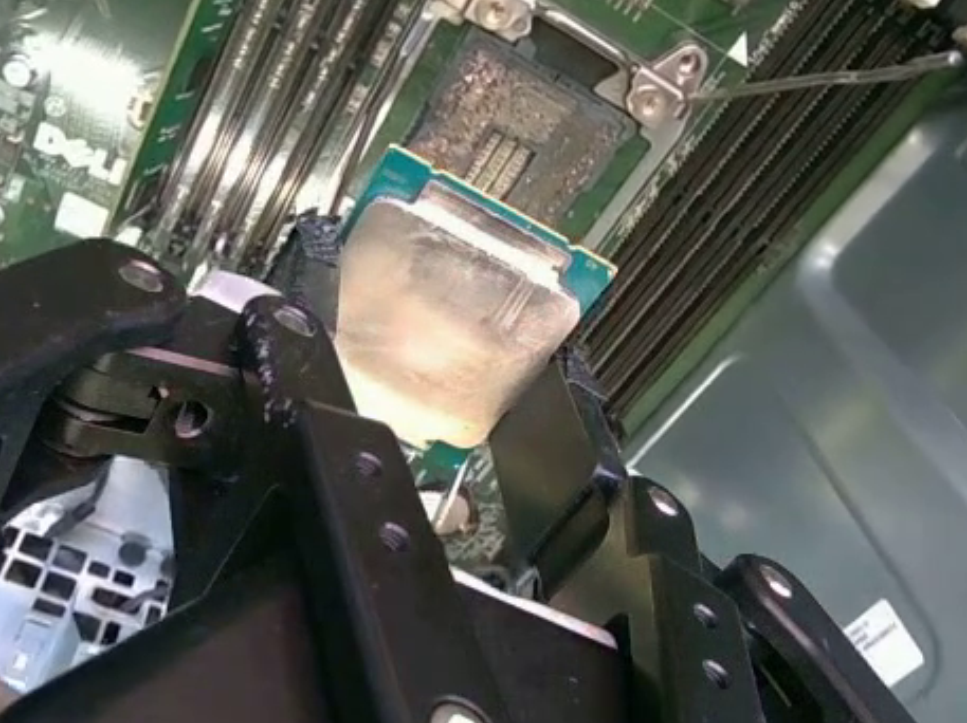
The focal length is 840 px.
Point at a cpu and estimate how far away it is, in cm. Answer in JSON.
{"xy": [455, 311], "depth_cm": 14.3}
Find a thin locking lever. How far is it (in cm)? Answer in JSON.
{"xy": [826, 79], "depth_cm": 20.7}
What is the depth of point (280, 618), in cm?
7.2
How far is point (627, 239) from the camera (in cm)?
23.9
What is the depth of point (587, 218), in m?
0.23
